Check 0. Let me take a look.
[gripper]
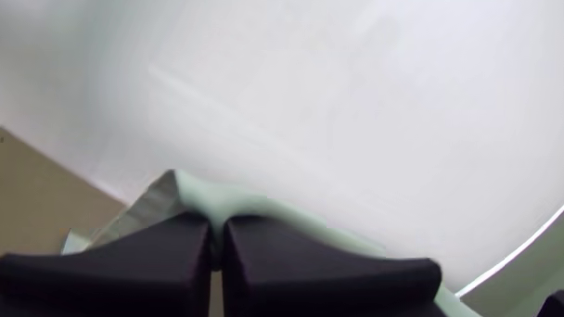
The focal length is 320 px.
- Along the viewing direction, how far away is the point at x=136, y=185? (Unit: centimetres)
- The point at x=136, y=185 sits 54.7 cm from the camera.
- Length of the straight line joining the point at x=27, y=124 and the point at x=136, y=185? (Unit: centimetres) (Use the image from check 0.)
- Between the point at x=27, y=124 and the point at x=136, y=185, the distance is 24.0 cm.
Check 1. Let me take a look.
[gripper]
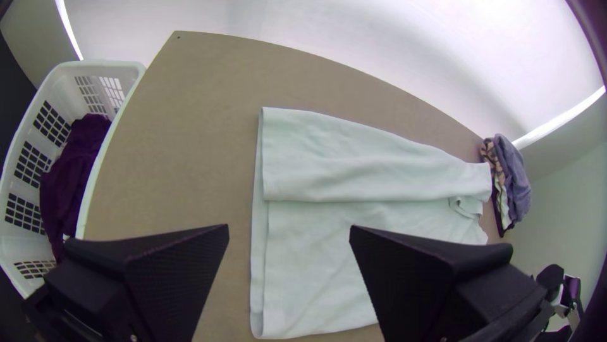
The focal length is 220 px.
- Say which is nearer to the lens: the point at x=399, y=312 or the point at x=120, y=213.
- Between the point at x=399, y=312 and the point at x=120, y=213, the lens is nearest to the point at x=399, y=312.
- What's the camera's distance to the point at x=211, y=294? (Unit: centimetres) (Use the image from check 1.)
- The camera sees the point at x=211, y=294 at a depth of 24.5 cm.
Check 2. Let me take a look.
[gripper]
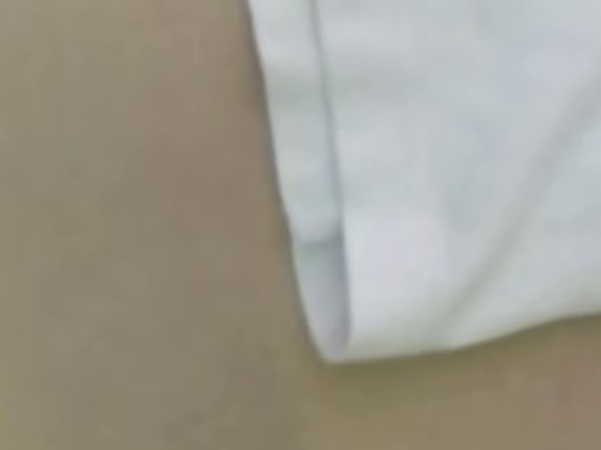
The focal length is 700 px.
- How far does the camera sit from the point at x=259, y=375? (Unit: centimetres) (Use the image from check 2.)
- Measured from the camera, the point at x=259, y=375 is 22.9 cm away.
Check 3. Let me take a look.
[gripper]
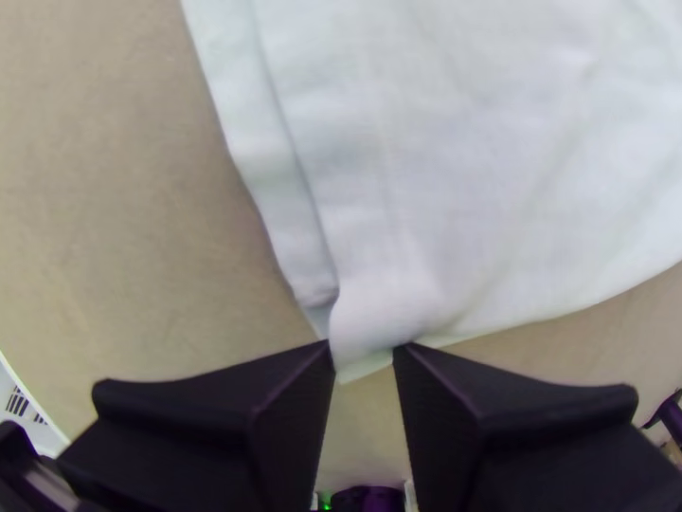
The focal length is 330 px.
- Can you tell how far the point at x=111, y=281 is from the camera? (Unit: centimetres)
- From where the picture was taken, the point at x=111, y=281 is about 11.4 cm away.
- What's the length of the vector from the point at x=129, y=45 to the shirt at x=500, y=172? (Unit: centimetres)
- The segment joining the point at x=129, y=45 and the shirt at x=500, y=172 has a length of 13.1 cm.
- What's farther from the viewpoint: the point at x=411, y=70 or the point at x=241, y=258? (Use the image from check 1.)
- Checking the point at x=411, y=70 against the point at x=241, y=258, the farther from the camera turns out to be the point at x=411, y=70.
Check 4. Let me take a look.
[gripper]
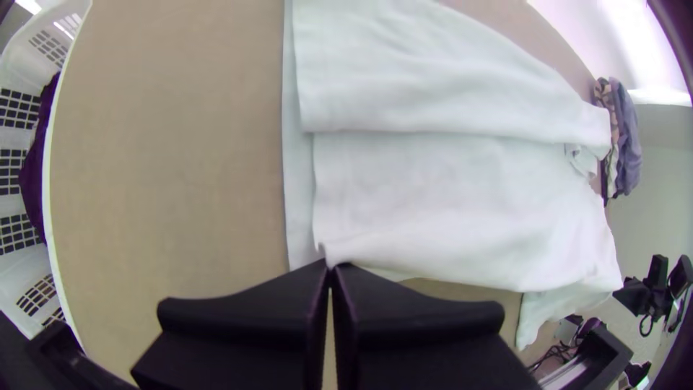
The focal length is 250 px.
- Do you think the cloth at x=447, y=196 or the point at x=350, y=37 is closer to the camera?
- Between the cloth at x=447, y=196 and the point at x=350, y=37, the lens is nearest to the point at x=350, y=37.
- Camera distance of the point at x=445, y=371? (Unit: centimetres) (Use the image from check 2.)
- Looking through the camera, the point at x=445, y=371 is about 23.1 cm away.
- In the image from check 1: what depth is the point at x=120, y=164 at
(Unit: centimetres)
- The camera sees the point at x=120, y=164 at a depth of 26.2 cm.
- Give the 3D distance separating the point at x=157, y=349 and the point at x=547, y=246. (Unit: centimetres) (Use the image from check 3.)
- The point at x=547, y=246 lies at a distance from the point at x=157, y=349 of about 16.9 cm.
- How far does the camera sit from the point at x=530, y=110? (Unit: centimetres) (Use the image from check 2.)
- The point at x=530, y=110 has a depth from the camera of 20.9 cm.
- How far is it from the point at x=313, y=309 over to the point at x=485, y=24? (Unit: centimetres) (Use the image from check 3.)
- Measured in 3D, the distance from the point at x=313, y=309 to the point at x=485, y=24 is 11.3 cm.
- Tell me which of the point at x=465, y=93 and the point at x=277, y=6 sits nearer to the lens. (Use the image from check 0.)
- In the comparison between the point at x=465, y=93 and the point at x=277, y=6, the closer to the camera is the point at x=277, y=6.
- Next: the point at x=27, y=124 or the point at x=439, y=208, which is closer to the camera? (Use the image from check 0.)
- Comparing the point at x=27, y=124 with the point at x=439, y=208, the nearer to the camera is the point at x=27, y=124.
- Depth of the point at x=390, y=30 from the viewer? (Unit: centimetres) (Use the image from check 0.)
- The distance from the camera to the point at x=390, y=30 is 42.7 cm.
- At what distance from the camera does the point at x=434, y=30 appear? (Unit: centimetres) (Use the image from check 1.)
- The photo places the point at x=434, y=30 at a depth of 33.3 cm.
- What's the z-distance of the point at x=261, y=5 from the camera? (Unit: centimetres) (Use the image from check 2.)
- The point at x=261, y=5 appears at a camera distance of 20.3 cm.
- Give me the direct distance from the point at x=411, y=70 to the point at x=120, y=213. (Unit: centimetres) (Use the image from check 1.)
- The actual distance between the point at x=411, y=70 and the point at x=120, y=213 is close to 69.8 cm.
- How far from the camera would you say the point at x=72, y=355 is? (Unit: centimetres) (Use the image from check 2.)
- The estimated depth of the point at x=72, y=355 from the camera is 22.6 cm.
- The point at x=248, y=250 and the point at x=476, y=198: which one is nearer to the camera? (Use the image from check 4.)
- Measured from the camera, the closer of the point at x=248, y=250 and the point at x=476, y=198 is the point at x=248, y=250.
